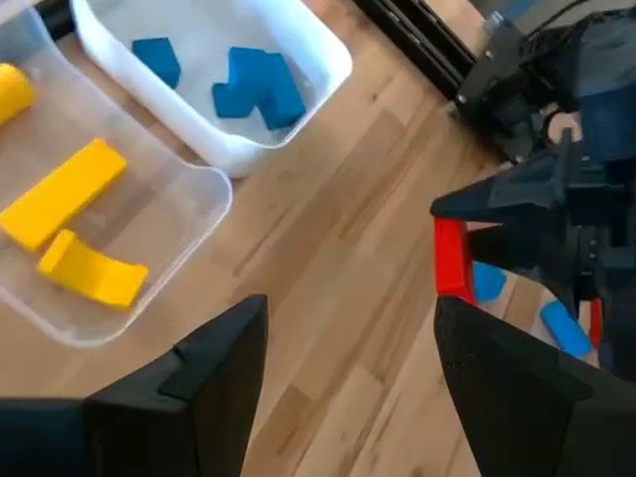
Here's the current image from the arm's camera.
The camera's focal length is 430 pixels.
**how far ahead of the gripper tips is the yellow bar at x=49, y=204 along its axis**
18.3 cm

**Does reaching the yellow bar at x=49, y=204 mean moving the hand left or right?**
left

